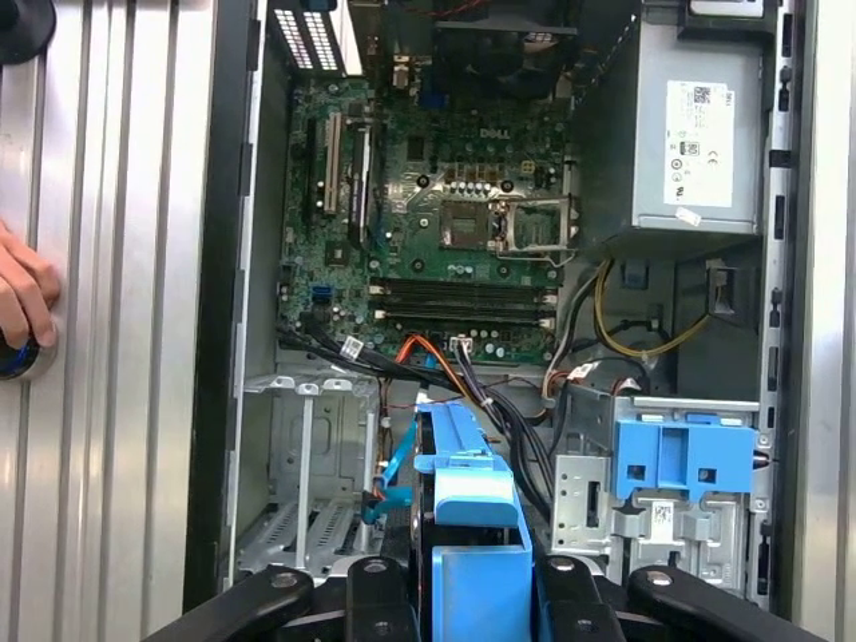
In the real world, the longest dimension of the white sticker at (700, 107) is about 0.077 meters.
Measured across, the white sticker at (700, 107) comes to 0.043 meters.
